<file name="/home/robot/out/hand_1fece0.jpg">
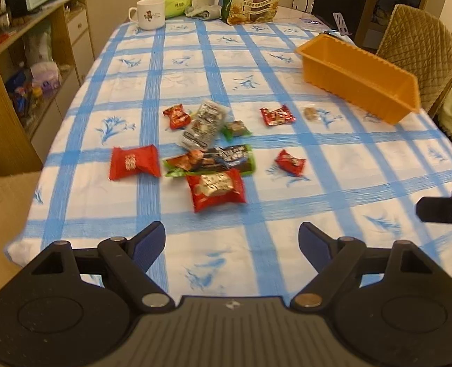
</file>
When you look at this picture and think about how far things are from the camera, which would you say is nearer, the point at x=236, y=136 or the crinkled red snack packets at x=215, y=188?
the crinkled red snack packets at x=215, y=188
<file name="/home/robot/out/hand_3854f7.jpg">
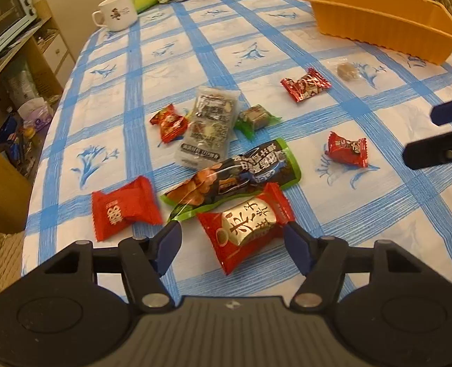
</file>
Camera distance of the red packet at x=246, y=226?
169mm
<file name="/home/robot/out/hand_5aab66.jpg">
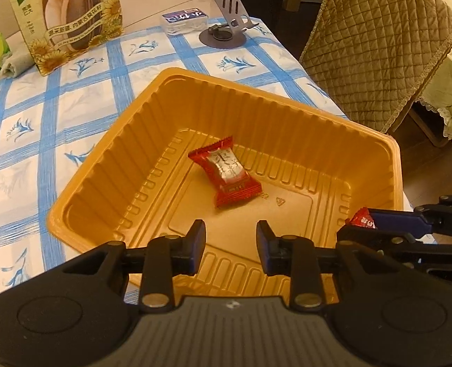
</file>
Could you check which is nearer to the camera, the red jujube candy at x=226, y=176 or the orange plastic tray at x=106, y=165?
the orange plastic tray
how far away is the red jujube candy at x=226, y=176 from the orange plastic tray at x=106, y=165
110mm
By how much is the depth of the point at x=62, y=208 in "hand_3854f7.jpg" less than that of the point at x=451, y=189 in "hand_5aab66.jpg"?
964mm
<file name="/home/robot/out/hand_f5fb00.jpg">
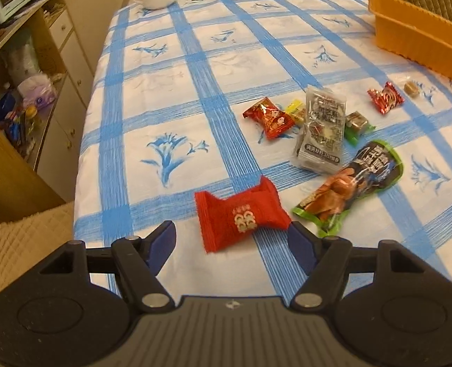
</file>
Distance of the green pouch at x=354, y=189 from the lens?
183mm
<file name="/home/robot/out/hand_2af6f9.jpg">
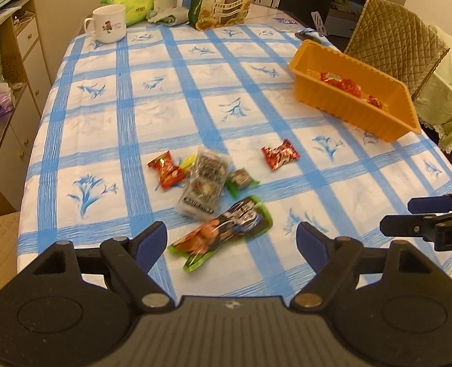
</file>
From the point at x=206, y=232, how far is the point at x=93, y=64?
438mm
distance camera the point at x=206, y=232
256mm
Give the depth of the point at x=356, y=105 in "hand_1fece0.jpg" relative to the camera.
457mm
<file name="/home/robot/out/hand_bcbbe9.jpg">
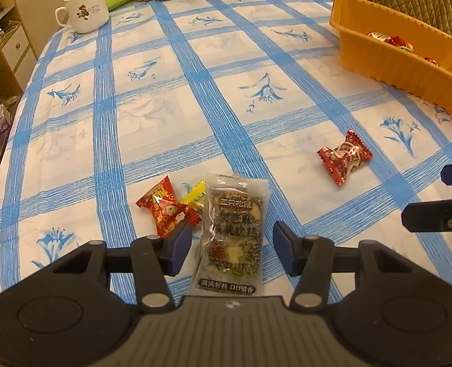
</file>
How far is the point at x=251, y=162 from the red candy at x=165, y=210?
84mm
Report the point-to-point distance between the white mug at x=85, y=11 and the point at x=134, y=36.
132mm
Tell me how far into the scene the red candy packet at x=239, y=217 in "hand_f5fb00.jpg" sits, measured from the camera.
180mm
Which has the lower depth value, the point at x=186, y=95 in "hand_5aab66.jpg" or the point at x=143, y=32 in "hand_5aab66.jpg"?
the point at x=186, y=95 in "hand_5aab66.jpg"
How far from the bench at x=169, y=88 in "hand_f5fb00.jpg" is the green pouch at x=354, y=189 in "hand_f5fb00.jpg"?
239mm
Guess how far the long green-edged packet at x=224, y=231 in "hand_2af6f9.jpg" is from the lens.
263mm
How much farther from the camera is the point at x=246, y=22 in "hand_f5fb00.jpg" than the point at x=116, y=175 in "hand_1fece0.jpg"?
87mm
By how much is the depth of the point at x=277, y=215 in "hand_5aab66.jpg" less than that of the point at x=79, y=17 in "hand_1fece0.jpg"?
769mm
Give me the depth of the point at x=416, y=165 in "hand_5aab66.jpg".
1277mm
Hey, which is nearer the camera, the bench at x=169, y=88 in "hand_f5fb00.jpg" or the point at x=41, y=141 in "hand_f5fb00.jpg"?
the bench at x=169, y=88 in "hand_f5fb00.jpg"
